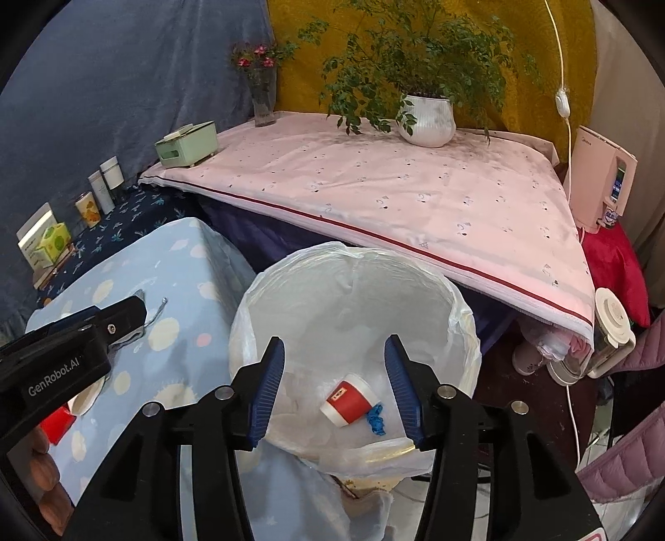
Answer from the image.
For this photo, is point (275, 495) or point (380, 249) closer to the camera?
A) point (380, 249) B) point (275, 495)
B
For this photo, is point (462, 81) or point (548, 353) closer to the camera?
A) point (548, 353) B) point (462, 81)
A
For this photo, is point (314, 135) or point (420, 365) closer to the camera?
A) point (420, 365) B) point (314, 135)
A
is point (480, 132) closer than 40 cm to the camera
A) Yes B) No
B
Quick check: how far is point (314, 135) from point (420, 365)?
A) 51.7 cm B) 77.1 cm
B
